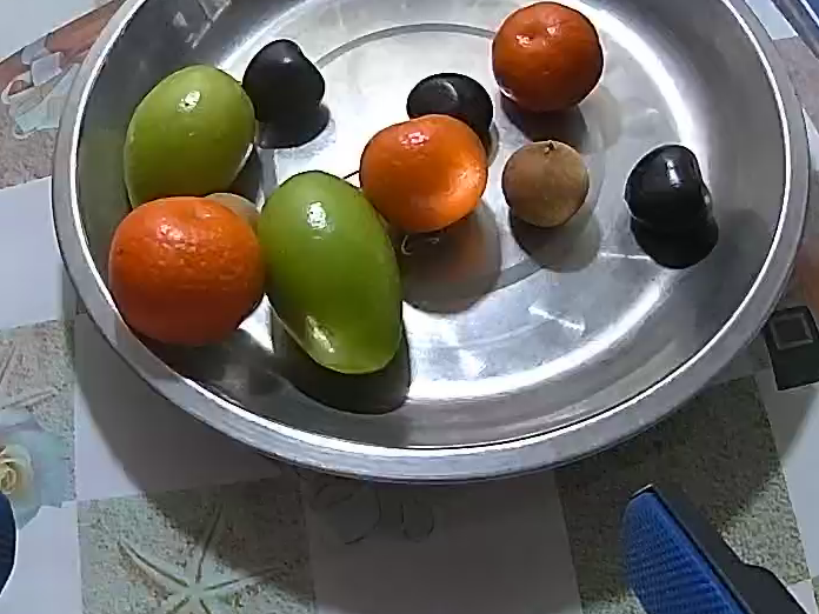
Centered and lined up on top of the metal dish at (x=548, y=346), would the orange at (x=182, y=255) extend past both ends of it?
No.
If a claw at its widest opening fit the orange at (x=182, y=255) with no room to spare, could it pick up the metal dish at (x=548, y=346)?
No.
